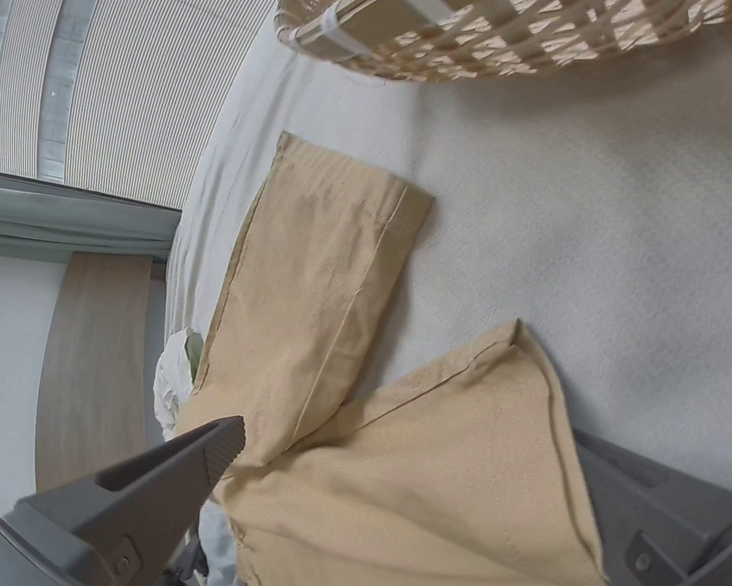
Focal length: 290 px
What's the distance from my viewpoint to pixel (x=446, y=124)?
(1) 23 centimeters
(2) 12 centimeters
2

how far is pixel (x=173, y=358) from pixel (x=525, y=282) in real life
(1) 62 centimeters
(2) 96 centimeters
(3) 148 centimeters
1

How far is pixel (x=525, y=282) from where the picture was taken?
(1) 6 centimeters
(2) 10 centimeters
(3) 4 centimeters
2

how far is it pixel (x=446, y=124) to pixel (x=255, y=181)
(1) 76 centimeters
(2) 124 centimeters
(3) 47 centimeters
(4) 29 centimeters
4

How much larger is the depth of pixel (x=173, y=358) than that of pixel (x=255, y=181)?
(1) 9 centimeters
(2) 17 centimeters
2

I'd like the distance from the camera to pixel (x=200, y=280).
(1) 103 centimeters
(2) 54 centimeters
2

Tell me how far it is between pixel (x=418, y=328) and pixel (x=283, y=261).
(1) 35 centimeters
(2) 23 centimeters
(3) 15 centimeters
(4) 53 centimeters
3

